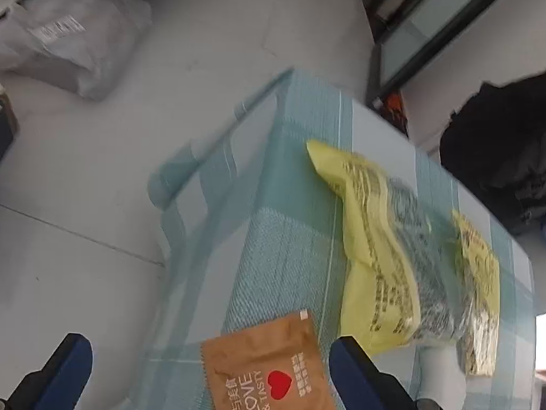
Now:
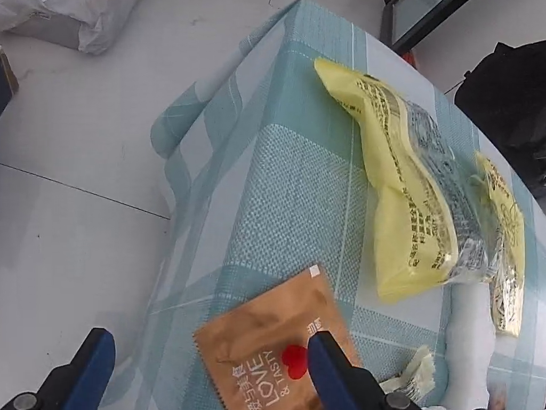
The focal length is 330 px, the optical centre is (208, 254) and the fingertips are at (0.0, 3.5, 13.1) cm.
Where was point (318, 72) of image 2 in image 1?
[309, 153]
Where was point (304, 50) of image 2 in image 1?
[295, 130]
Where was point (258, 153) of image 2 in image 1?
[251, 236]
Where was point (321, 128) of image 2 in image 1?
[307, 205]
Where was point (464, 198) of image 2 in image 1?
[433, 268]
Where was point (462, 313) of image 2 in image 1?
[430, 366]
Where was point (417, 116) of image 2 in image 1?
[397, 193]
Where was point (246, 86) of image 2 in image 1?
[240, 154]
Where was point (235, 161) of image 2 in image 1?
[230, 234]
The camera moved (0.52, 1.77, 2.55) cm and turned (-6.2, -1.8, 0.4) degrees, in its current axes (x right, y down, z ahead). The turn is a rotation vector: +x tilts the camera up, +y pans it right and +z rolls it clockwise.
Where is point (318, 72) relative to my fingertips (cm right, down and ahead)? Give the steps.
Same point in image 1: (309, 153)
Lens distortion: too large to triangulate
Depth ≈ 15.4 cm
Right of the camera ≈ 6.1 cm
Down from the camera ≈ -10.0 cm
From the fingertips = (right, down, depth) - fingertips = (6.1, -10.0, 15.4) - (0.0, 3.5, 13.1) = (6.1, -13.5, 2.3) cm
Between the fingers? no
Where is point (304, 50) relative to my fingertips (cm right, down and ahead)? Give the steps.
Same point in image 1: (295, 130)
Lens distortion: too large to triangulate
Depth ≈ 16.2 cm
Right of the camera ≈ 5.7 cm
Down from the camera ≈ -12.0 cm
From the fingertips = (right, down, depth) - fingertips = (5.7, -12.0, 16.2) - (0.0, 3.5, 13.1) = (5.7, -15.5, 3.1) cm
Between the fingers? no
